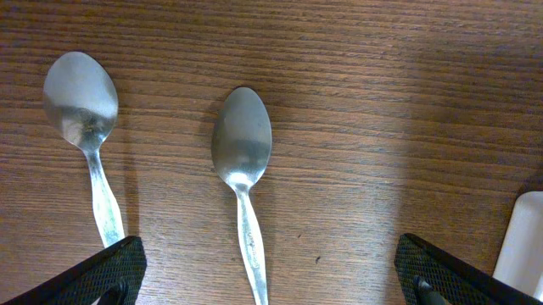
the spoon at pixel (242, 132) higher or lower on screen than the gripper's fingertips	higher
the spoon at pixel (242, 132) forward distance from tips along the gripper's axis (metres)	0.046
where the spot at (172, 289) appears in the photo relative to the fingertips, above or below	below
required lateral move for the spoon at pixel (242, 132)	left
